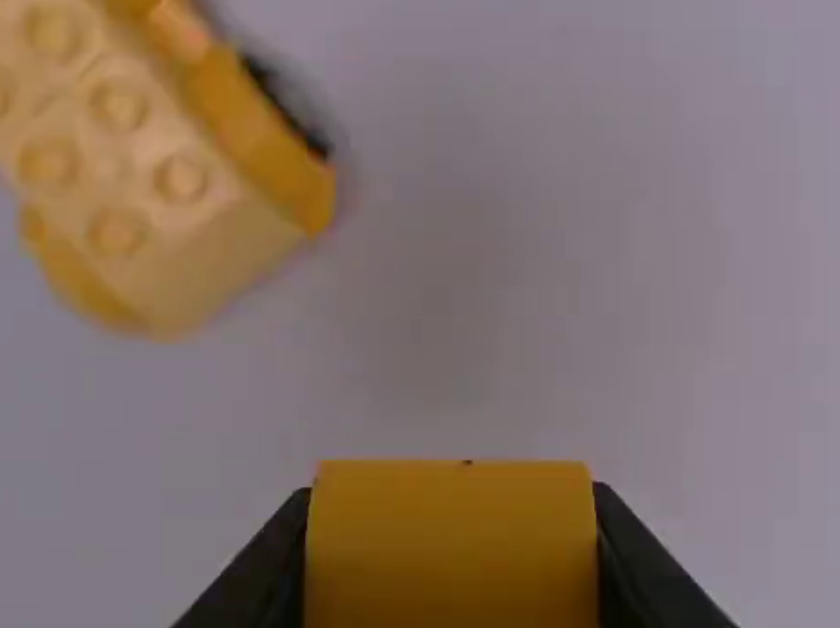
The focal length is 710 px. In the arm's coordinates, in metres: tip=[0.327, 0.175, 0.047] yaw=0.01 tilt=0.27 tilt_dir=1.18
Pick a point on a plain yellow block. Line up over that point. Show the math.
Plain yellow block: at (452, 585)
Where the gripper would land: (459, 525)
Error right in the image ≈ -0.003 m
Error up in the image ≈ 0.003 m
Image right, in the arm's axes = (cos(yaw), sin(yaw)) = (cos(0.01), sin(0.01)) = (1.000, 0.010)
Image up, in the arm's axes = (-sin(yaw), cos(yaw)) = (-0.010, 1.000)
Move = error right × image right + error up × image up = -0.003 × (1.000, 0.010) + 0.003 × (-0.010, 1.000) = (-0.003, 0.003) m
New position = tip + move = (0.327, 0.175) + (-0.003, 0.003) = (0.324, 0.178) m
Distance to move = √((-0.003)² + 0.003²) = 0.004 m
Lined up already (within 0.02 m)? 0.004 < 0.02, so yes
